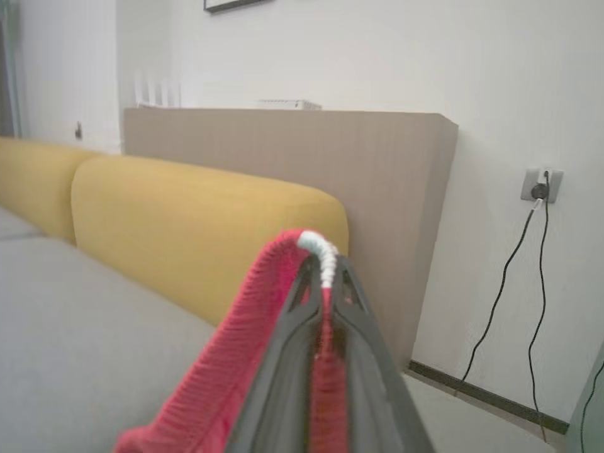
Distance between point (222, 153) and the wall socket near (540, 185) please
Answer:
about 104.7 centimeters
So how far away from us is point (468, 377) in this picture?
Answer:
about 102.2 centimeters
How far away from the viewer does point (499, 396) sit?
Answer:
about 96.7 centimeters
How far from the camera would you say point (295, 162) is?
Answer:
about 98.2 centimeters
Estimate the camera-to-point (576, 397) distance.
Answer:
about 83.8 centimeters
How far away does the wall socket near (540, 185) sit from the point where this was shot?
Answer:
about 81.9 centimeters
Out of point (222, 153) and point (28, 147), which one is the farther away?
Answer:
point (28, 147)
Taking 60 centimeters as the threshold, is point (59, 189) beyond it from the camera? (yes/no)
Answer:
yes
